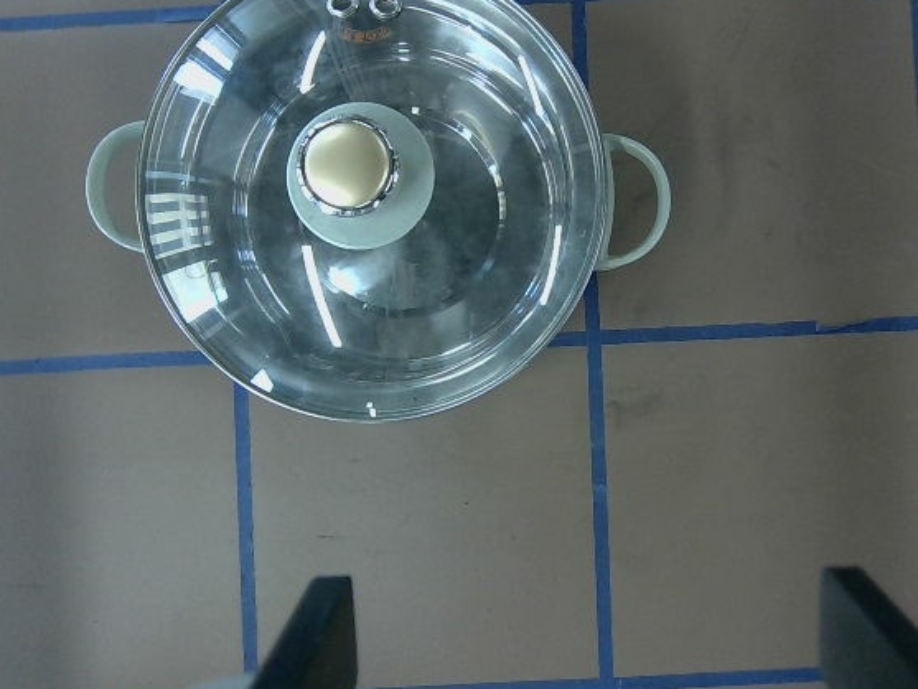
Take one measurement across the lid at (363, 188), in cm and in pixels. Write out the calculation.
True size ~ 24.1 cm
Edge pixels: (146, 243), (596, 130)
Size in pixels = sqrt((596 - 146)**2 + (243 - 130)**2) = 464 px
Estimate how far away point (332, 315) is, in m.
0.470
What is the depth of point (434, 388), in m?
0.394
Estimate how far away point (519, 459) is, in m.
0.526
